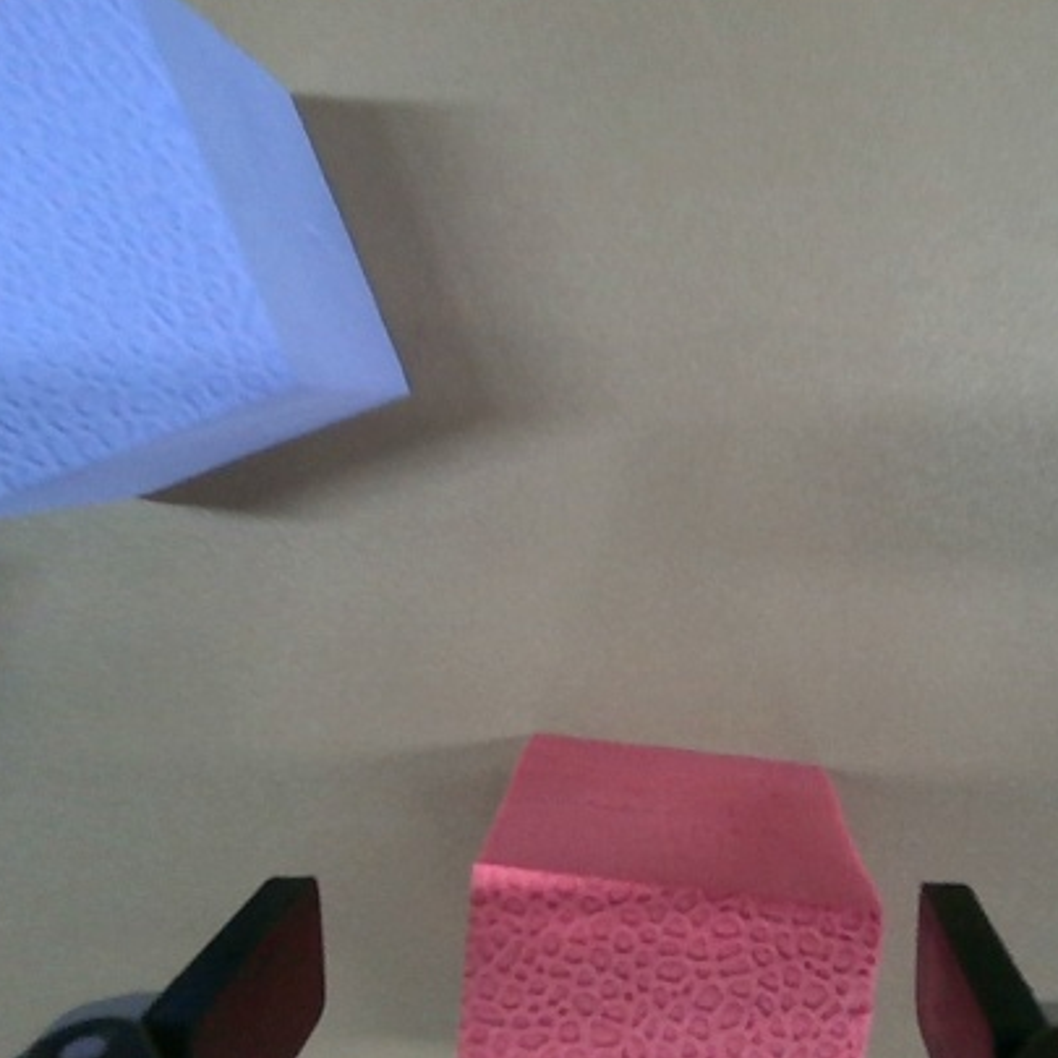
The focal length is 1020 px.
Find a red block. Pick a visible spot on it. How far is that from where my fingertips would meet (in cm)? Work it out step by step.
Where the fingertips would meet: pixel (618, 939), depth: about 16.4 cm
Red block: pixel (672, 952), depth: about 14.4 cm
Forward = object depth - fingertip depth = 14.4 - 16.4 = -2.0 cm
Right of the fingertips: about 0.9 cm
Down from the fingertips: about -0.6 cm
Straight-line distance = sqrt(forward^2 + right^2 + down^2) = sqrt((-2.0)^2 + 0.9^2 + (-0.6)^2) = 2.3 cm
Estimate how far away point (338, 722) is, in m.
0.20
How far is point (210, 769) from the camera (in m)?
0.20
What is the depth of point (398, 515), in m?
0.20
